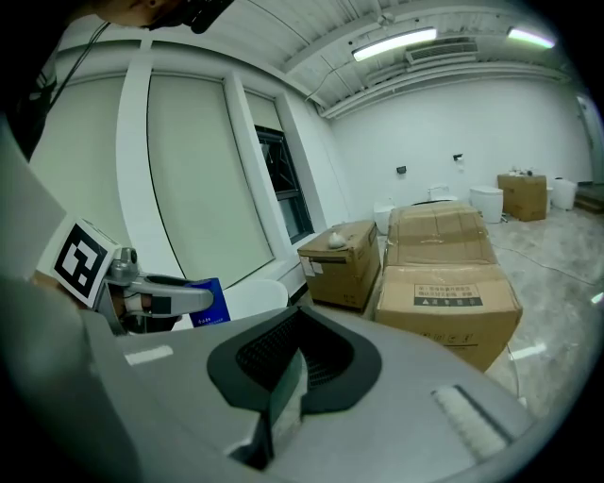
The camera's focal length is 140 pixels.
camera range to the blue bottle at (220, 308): 165 millimeters
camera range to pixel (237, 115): 1054 millimeters
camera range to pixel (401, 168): 2112 millimeters
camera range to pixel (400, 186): 2249 millimeters
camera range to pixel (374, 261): 1179 millimeters
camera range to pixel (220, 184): 1066 millimeters
